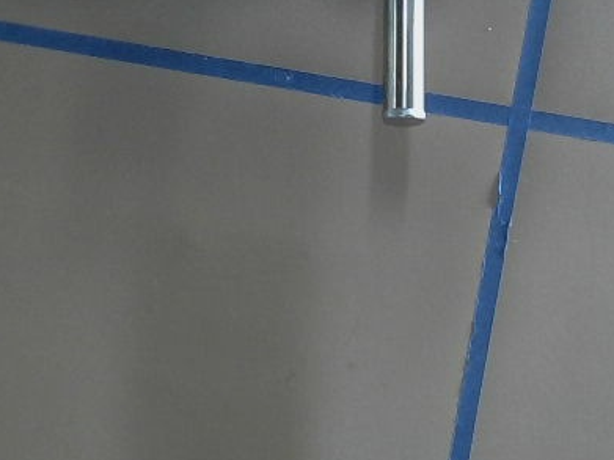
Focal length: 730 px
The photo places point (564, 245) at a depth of 35.8 cm.
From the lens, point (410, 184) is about 36.5 cm away.
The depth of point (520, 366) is 36.2 cm.
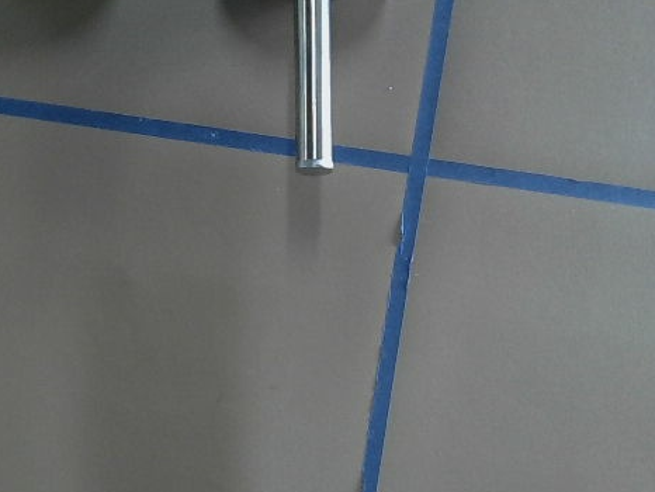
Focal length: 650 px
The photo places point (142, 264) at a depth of 37.0 cm.
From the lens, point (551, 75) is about 38.1 cm away.
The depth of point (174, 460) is 36.9 cm.
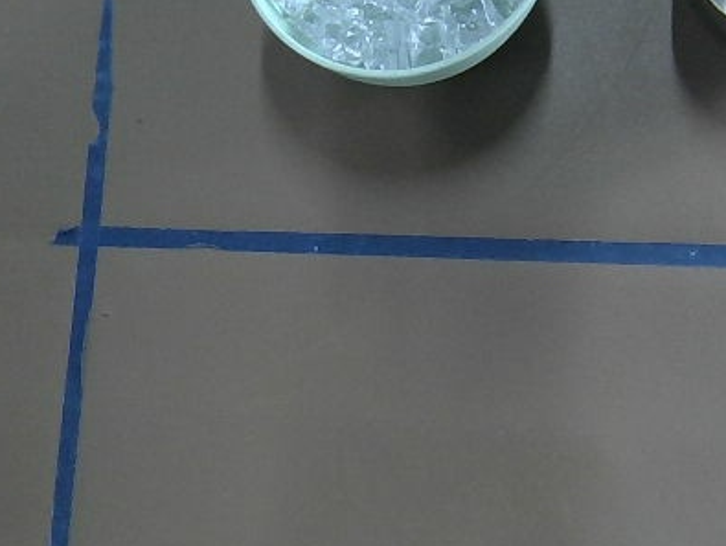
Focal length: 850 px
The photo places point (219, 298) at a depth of 40.9 cm.
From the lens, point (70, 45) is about 44.6 cm away.
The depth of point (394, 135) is 40.0 cm.
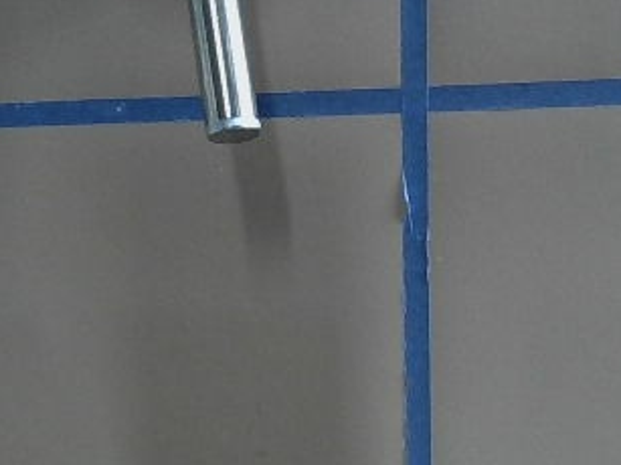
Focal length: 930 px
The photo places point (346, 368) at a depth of 36.5 cm.
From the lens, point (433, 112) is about 36.1 cm away.
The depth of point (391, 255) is 36.3 cm.
